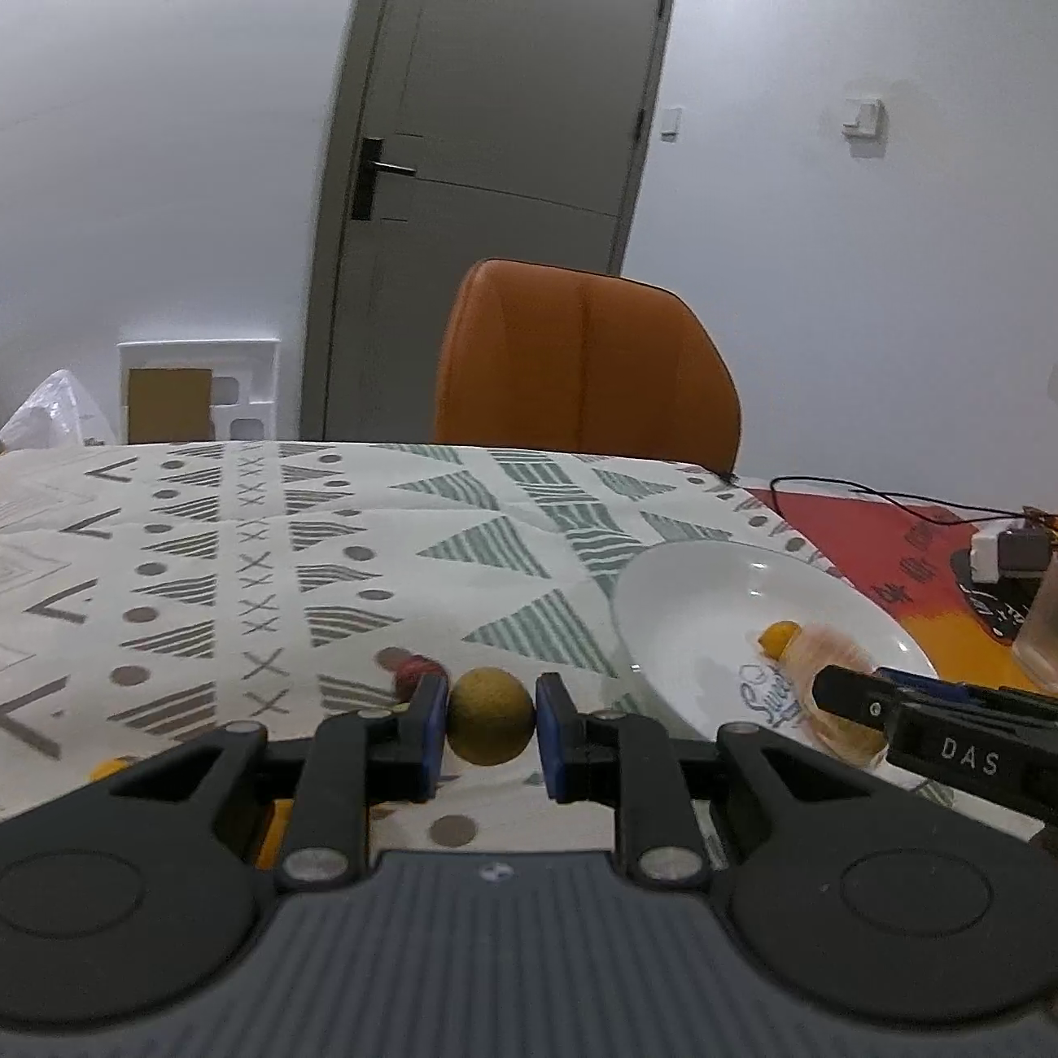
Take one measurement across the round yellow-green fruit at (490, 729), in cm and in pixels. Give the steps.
Real span ≈ 2.3 cm
Edge pixels: (490, 667), (490, 766)
Apparent span = 766 − 667 = 99 px
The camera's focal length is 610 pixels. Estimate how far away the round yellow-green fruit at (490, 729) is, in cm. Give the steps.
Distance from the camera = focal length × real span / apparent span = 610 × 2.3 / 99 = 14.2 cm
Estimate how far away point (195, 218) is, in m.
1.274
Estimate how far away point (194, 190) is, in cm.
123.4
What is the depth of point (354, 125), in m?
1.269
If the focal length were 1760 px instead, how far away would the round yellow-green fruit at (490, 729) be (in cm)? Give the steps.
Distance from the camera = focal length × real span / apparent span = 1760 × 2.3 / 99 = 40.9 cm
